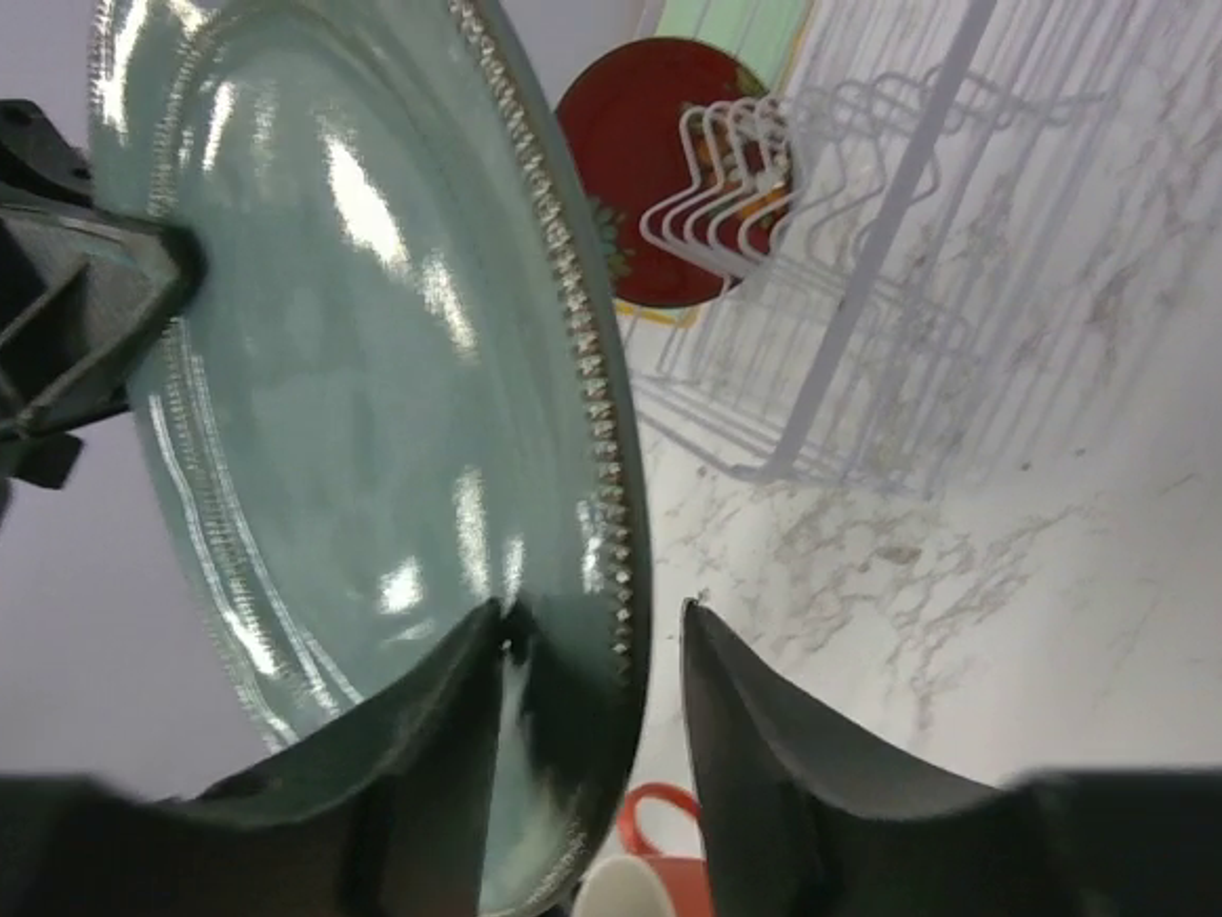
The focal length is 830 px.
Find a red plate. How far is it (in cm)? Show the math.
Position in the image: (619, 110)
Opposite edges: (620, 296), (674, 39)
Apparent size = √((674 − 620)² + (296 − 39)²) = 263 px
True size ≈ 15.4 cm
Depth = focal length × true size ÷ apparent size = 830 × 15.4 ÷ 263 = 48.6 cm
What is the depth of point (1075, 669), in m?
0.301
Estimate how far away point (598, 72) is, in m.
0.486
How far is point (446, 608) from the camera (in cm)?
17.5
